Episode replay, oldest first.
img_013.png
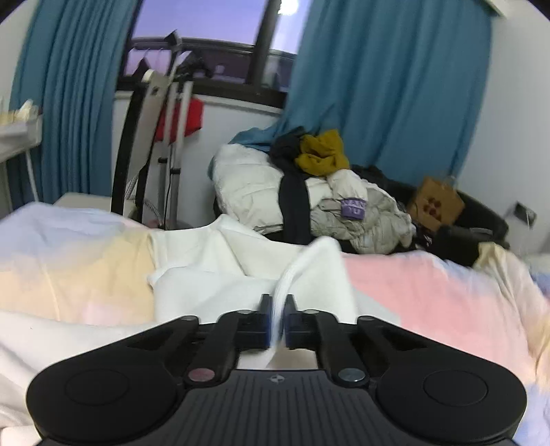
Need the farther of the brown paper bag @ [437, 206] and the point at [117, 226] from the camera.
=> Probably the brown paper bag @ [437, 206].
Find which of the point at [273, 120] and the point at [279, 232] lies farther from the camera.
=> The point at [273, 120] is deeper.
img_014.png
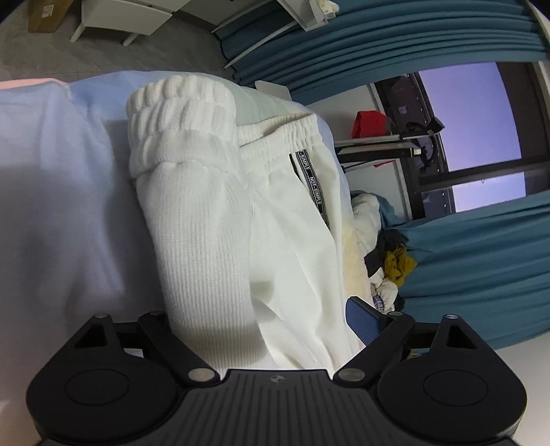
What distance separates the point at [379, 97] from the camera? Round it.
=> Somewhere near 60 inches.
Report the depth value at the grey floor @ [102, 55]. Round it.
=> 29 inches, roughly.
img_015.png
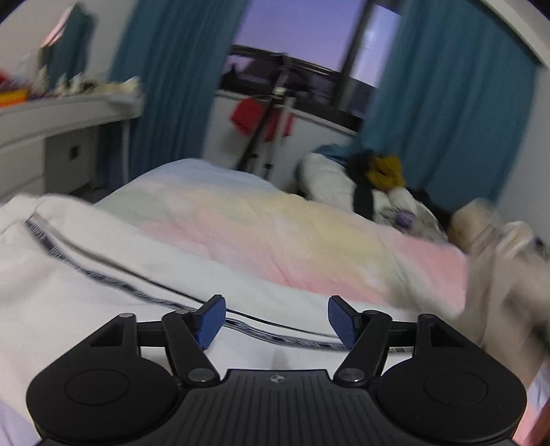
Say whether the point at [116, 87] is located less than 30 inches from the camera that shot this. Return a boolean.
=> false
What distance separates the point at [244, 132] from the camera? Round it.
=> It's about 60 inches away.
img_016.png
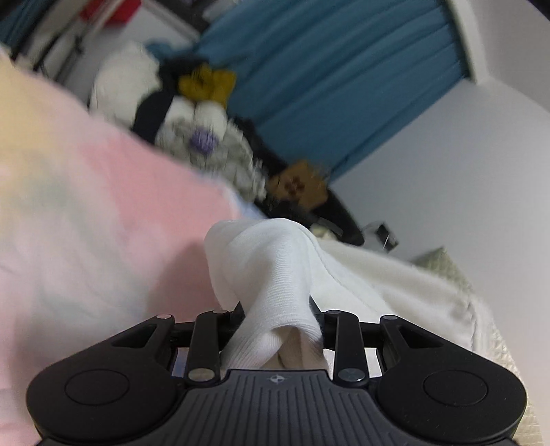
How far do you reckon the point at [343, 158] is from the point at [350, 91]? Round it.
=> About 21 inches apart.
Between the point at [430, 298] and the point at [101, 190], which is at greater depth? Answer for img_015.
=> The point at [101, 190] lies farther out.
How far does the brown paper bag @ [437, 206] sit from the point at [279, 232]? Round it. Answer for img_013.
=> About 41 inches, straight-line.
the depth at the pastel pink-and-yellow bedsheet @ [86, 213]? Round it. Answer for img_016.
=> Close to 11 inches.
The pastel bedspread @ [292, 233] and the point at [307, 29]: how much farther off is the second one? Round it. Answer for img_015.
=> That's about 37 inches.
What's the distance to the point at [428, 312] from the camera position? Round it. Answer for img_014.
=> About 72 inches from the camera.
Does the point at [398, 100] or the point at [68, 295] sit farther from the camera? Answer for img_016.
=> That's the point at [398, 100].
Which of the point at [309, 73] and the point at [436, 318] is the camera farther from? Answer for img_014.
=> It would be the point at [436, 318].
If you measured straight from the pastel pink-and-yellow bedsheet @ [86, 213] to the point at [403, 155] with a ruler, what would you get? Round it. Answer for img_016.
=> I get 74 inches.
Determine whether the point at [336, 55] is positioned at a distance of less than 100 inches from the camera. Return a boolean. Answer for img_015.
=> true
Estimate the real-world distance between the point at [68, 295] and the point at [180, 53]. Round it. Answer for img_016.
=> Around 53 inches.
